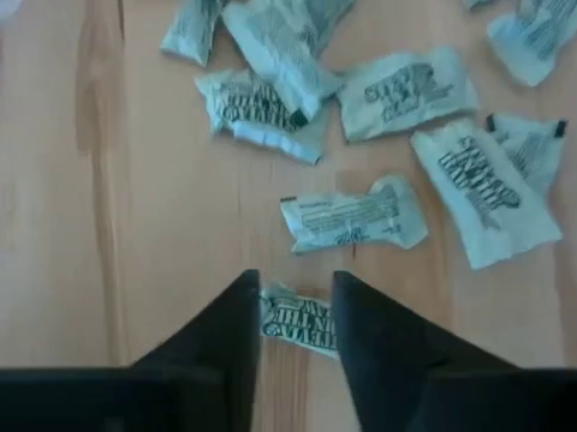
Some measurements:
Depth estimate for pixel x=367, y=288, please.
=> 0.093 metres
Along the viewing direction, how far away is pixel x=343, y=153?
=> 0.164 metres
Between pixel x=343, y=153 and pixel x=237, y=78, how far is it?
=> 0.053 metres
